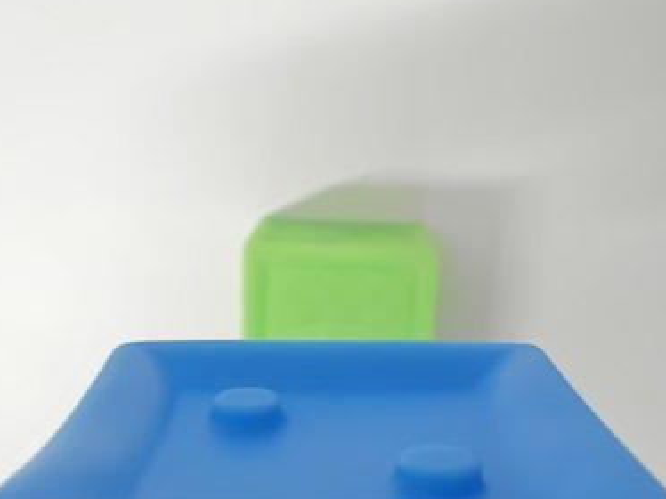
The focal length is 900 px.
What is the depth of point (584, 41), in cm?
28.1
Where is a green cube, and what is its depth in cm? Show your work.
Position in the image: (323, 278)
Opposite edges: (244, 278), (437, 278)
Span in the image = 437 - 244 = 193 px
Real span ~ 5.3 cm
Distance from the camera = focal length * real span / span in the image = 900 * 5.3 / 193 = 24.7 cm
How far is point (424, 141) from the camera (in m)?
0.289
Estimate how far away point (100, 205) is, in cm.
29.5
